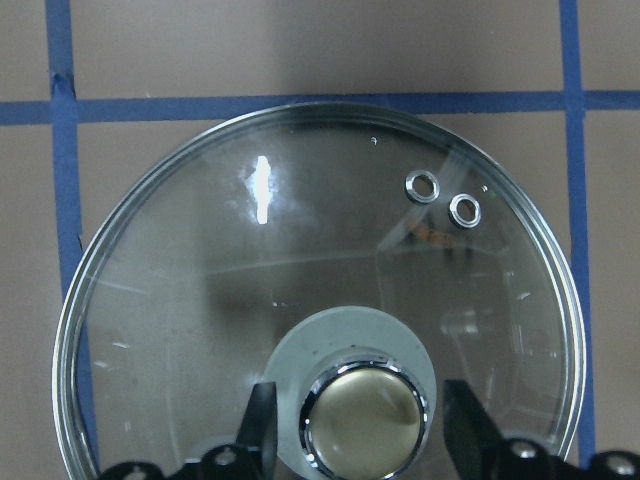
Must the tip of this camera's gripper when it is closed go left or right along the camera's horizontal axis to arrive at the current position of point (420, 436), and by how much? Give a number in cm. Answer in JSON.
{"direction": "right", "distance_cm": 2.0}

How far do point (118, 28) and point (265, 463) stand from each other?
18.4cm

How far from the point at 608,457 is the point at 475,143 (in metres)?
0.153

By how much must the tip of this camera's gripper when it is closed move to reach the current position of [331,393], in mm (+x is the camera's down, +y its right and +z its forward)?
(-8, -10, -10)

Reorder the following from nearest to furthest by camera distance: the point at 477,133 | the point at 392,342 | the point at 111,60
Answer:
the point at 392,342 → the point at 111,60 → the point at 477,133

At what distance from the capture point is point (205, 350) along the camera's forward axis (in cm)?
20.8

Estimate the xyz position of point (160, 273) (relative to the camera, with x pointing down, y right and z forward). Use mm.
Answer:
(15, -72, 204)

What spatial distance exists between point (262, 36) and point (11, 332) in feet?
0.553

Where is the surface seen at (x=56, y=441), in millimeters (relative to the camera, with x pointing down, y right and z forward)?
(88, -116, 199)

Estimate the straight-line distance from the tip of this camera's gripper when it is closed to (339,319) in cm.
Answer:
3.4

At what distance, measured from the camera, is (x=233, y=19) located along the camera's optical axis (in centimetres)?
20.6

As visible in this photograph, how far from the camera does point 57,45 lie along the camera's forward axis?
196 millimetres

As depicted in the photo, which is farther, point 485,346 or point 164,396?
point 485,346

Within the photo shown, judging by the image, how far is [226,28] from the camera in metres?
0.206

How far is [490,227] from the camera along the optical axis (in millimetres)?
226

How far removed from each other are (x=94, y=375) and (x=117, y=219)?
0.069 m

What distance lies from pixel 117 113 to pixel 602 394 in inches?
10.67

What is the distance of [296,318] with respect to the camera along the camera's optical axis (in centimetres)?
21.3

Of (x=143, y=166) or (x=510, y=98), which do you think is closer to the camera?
(x=143, y=166)

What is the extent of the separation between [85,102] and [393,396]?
17.4cm

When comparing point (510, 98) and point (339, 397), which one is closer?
point (339, 397)

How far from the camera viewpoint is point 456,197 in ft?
0.726

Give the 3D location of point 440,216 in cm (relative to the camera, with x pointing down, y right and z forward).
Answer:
(-1.1, 5.6, 22.2)

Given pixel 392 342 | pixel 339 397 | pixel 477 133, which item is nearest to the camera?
pixel 339 397

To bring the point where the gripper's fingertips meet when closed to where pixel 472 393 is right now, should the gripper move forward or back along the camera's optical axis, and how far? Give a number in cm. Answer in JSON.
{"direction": "back", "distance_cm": 1.8}

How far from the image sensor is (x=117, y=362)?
0.664ft

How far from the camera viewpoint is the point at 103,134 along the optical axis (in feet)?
0.655
